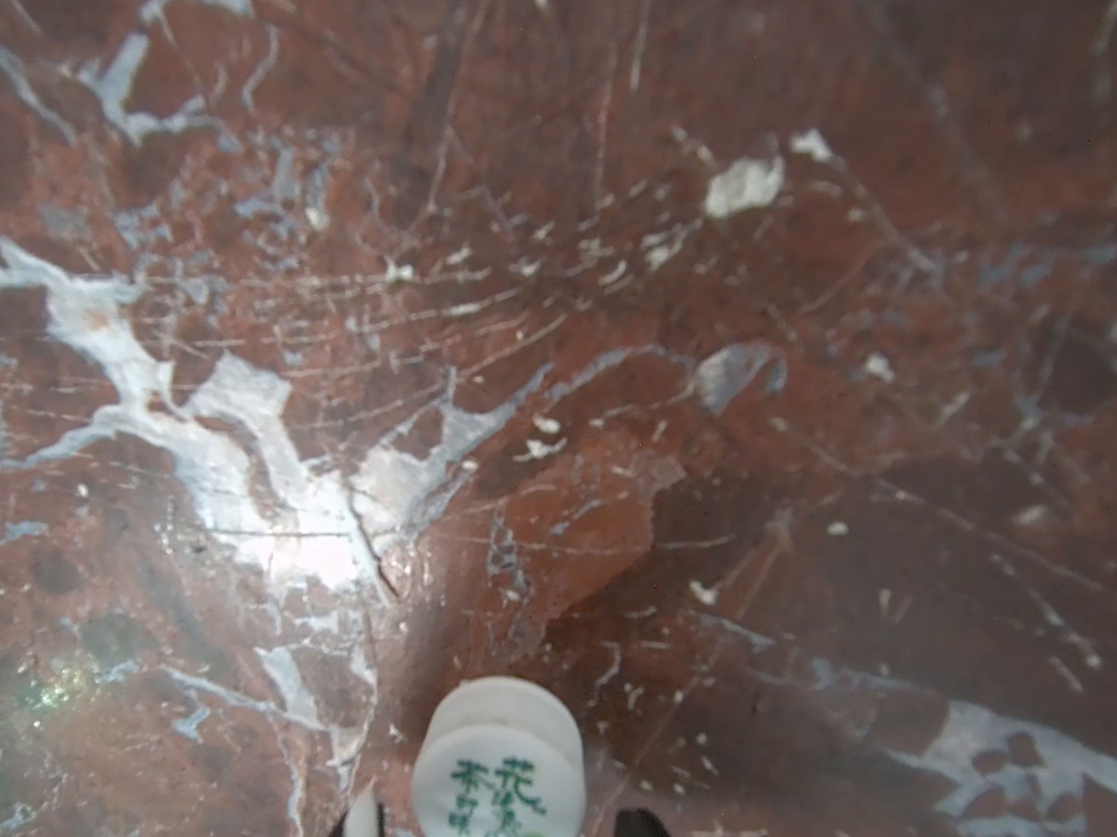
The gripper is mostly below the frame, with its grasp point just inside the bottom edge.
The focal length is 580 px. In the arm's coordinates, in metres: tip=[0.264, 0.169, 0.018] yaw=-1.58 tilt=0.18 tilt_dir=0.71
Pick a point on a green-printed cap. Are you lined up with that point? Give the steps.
Green-printed cap: pixel (497, 799)
Spot straight below the gripper: (498, 832)
Offset right in the picture ≈ 0.000 m
Offset up in the picture ≈ 0.006 m
Picture right, in the arm's axes = (cos(yaw), sin(yaw)) = (cos(-1.58), sin(-1.58)) = (-0.009, -1.000)
Picture up, in the arm's axes = (-sin(yaw), cos(yaw)) = (1.000, -0.009)
Move = offset right · picture right + offset up · picture up = 0.000 · (-0.009, -1.000) + 0.006 · (1.000, -0.009) = (0.006, 0.000) m
Target = tip + move = (0.264, 0.169) + (0.006, 0.000) = (0.270, 0.169) m
Distance to move = √(0.006² + 0.000²) = 0.006 m
Lined up (within 0.02 m)? 0.006 < 0.02, so yes
